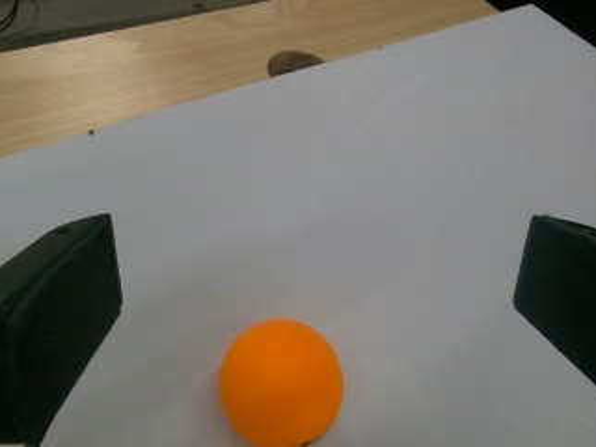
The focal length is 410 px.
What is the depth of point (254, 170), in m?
0.20
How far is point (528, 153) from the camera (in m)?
0.25
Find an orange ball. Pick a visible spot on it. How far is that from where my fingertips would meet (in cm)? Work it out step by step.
Where the fingertips would meet: at (309, 230), depth: about 11.2 cm
Orange ball: at (280, 373), depth: about 11.9 cm
Forward = object depth - fingertip depth = 11.9 - 11.2 = 0.7 cm
Right of the fingertips: about -0.8 cm
Down from the fingertips: about 4.2 cm
Straight-line distance = sqrt(forward^2 + right^2 + down^2) = sqrt(0.7^2 + (-0.8)^2 + 4.2^2) = 4.3 cm
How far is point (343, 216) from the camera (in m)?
0.20
